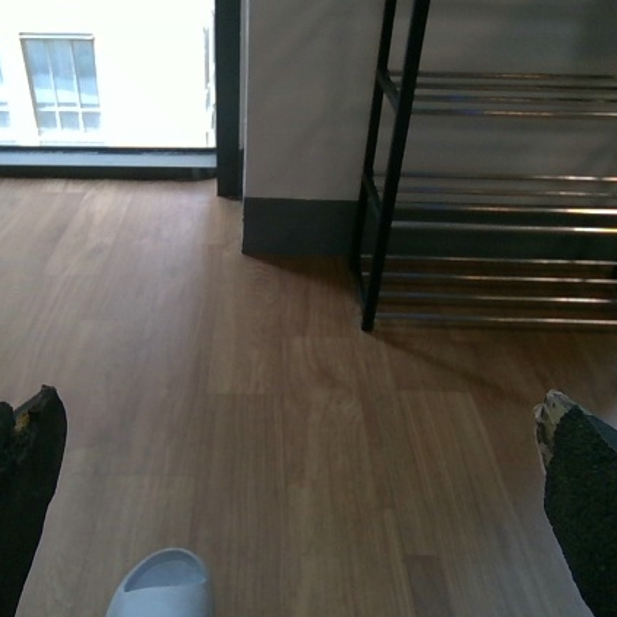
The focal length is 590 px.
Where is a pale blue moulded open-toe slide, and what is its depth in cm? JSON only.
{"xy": [164, 592], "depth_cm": 54.8}
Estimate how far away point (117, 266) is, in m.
1.078
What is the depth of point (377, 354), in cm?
85.8
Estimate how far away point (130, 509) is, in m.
0.649
